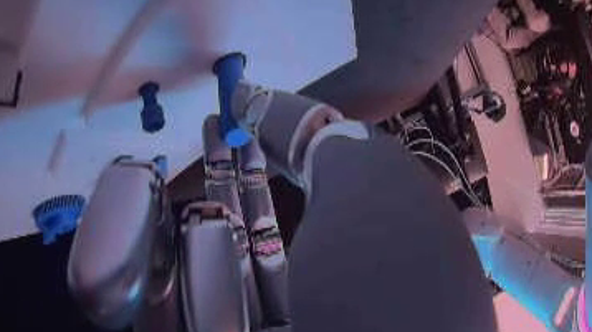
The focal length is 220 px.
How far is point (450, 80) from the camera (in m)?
0.513
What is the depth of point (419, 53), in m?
0.258
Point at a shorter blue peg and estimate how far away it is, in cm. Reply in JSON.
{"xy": [151, 106], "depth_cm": 10.3}
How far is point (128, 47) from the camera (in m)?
0.077
